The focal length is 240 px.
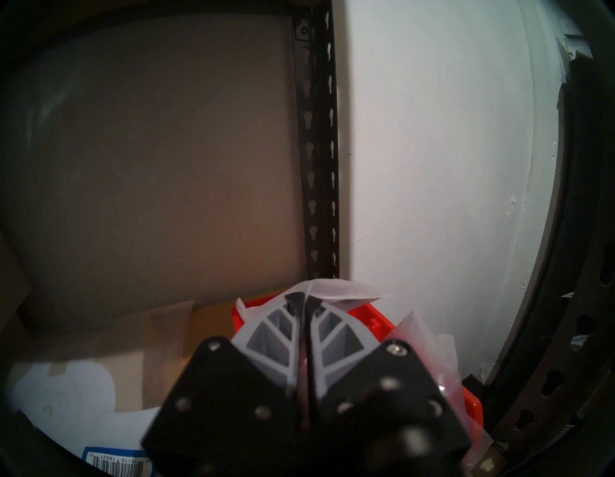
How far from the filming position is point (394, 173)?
1.253ft

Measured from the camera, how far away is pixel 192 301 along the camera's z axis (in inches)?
9.80

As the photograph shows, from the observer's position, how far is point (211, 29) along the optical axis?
219 millimetres

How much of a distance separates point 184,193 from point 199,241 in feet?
0.210

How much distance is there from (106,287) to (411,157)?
500mm

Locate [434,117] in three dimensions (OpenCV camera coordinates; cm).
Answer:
(22.3, -20.6, 37.4)

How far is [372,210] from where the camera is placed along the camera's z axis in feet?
1.278

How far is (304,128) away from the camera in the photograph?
291 mm

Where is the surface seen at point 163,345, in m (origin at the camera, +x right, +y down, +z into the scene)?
(-0.123, 0.094, 0.186)

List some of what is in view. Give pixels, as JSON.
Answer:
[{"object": "blue-and-white card", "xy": [116, 461]}, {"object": "crinkly clear bag", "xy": [333, 290]}]

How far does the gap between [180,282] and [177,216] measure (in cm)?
9.2

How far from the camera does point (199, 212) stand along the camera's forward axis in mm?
289

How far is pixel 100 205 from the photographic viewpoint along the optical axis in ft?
0.795

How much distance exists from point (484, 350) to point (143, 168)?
44.83 inches

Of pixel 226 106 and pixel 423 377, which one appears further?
pixel 226 106

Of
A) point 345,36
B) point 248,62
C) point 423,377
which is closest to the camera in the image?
point 423,377

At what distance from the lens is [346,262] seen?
0.405 metres

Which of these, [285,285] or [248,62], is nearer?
[248,62]
